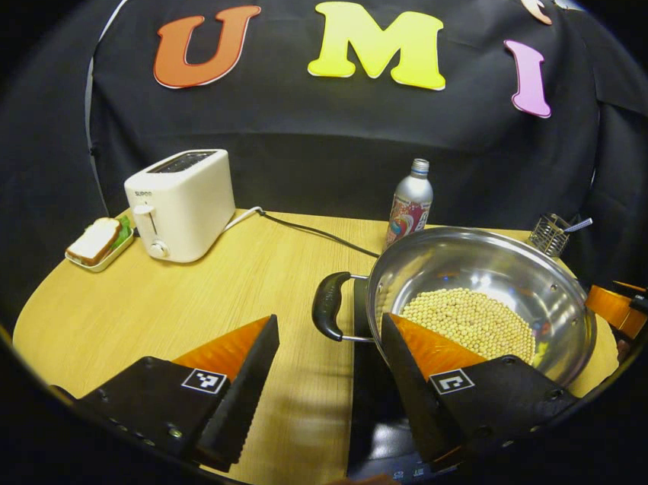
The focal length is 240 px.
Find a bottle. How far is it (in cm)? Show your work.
Pixel: (410, 202)
Edges: (392, 200), (430, 211)
Apparent size = √((430 − 392)² + (211 − 200)²) = 40 px
Actual size ≈ 6.1 cm
Depth = focal length × actual size ÷ apparent size = 240 × 6.1 ÷ 40 = 36.6 cm
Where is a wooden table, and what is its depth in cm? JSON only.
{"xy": [155, 312], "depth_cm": 22.9}
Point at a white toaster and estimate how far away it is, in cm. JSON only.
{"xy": [180, 202], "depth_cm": 28.0}
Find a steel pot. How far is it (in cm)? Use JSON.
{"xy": [498, 274], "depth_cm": 25.5}
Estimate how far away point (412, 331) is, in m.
0.12
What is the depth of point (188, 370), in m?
0.07
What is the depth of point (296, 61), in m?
0.44
